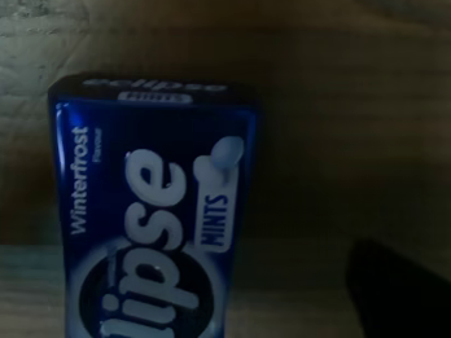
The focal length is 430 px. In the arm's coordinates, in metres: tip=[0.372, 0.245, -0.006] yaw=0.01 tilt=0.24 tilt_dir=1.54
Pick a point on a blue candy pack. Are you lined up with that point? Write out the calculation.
Blue candy pack: pixel (153, 136)
Spot straight below the gripper: (171, 239)
Gap right in the image ≈ -0.004 m
Gap up in the image ≈ 0.031 m
Image right, in the arm's axes = (cos(yaw), sin(yaw)) = (cos(0.01), sin(0.01)) = (1.000, 0.010)
Image up, in the arm's axes = (-sin(yaw), cos(yaw)) = (-0.010, 1.000)
Move = gap right × image right + gap up × image up = -0.004 × (1.000, 0.010) + 0.031 × (-0.010, 1.000) = (-0.004, 0.031) m
New position = tip + move = (0.372, 0.245) + (-0.004, 0.031) = (0.368, 0.276) m
Distance to move = √((-0.004)² + 0.031²) = 0.031 m
Lined up (within 0.02 m)? 0.031 ≥ 0.02, so no
